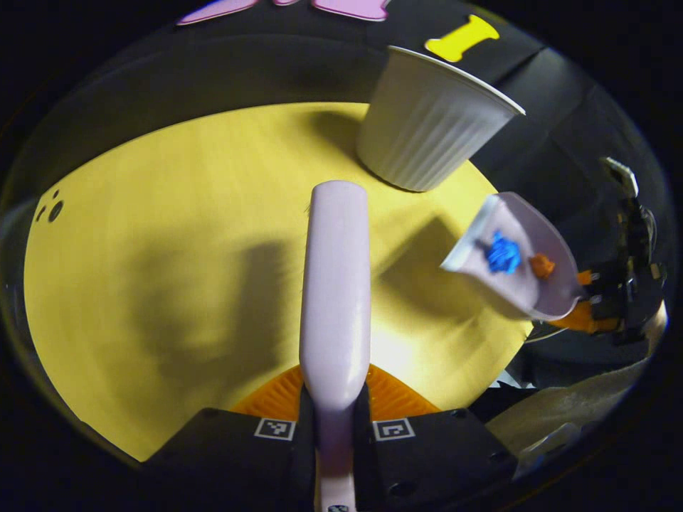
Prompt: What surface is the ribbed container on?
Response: It is on a flat yellow surface with dark surroundings.

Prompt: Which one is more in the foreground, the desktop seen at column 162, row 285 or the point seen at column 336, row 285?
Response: the point seen at column 336, row 285

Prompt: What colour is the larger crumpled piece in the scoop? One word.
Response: Blue

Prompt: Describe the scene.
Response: A gripper holds a pale lilac handle over a yellow surface, where a white ribbed container stands. On the right, another gripper holds a pale scoop with a blue and an orange crumpled piece in it. Pink and yellow shapes appear on the dark background at the top.

